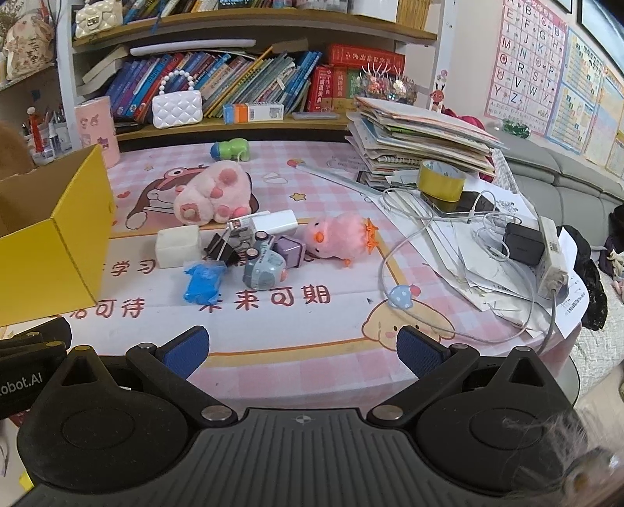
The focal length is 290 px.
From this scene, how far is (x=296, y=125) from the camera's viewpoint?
675mm

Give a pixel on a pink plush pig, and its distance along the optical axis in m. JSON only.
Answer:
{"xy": [213, 194], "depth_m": 0.356}

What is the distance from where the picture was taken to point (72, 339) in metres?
0.230

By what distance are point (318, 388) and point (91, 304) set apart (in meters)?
0.258

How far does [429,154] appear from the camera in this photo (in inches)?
19.51

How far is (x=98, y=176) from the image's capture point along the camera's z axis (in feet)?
1.068

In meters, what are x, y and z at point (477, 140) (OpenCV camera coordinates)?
(0.352, -0.240, 0.473)

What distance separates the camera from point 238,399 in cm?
21.7

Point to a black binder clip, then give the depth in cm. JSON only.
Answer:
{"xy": [224, 245], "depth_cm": 32.9}

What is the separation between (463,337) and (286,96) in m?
0.694

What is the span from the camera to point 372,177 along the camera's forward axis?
1.772 ft

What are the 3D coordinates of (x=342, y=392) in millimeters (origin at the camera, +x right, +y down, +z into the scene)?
(35, 114, 230)

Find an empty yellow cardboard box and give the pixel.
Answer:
(50, 249)

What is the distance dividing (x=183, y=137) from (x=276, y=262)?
21.47 inches

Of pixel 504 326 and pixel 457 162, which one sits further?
pixel 457 162

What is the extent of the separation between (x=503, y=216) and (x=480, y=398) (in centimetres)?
53.7

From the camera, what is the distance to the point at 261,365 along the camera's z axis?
0.243 m

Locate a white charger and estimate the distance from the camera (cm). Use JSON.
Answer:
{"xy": [275, 222], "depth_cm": 33.2}

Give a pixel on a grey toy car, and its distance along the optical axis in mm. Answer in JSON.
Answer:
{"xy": [263, 265], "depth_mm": 284}

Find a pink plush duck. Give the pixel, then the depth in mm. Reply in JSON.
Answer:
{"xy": [339, 238], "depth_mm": 323}

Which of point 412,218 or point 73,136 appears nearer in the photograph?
point 412,218

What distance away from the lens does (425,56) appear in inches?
29.82

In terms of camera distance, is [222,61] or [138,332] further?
[222,61]
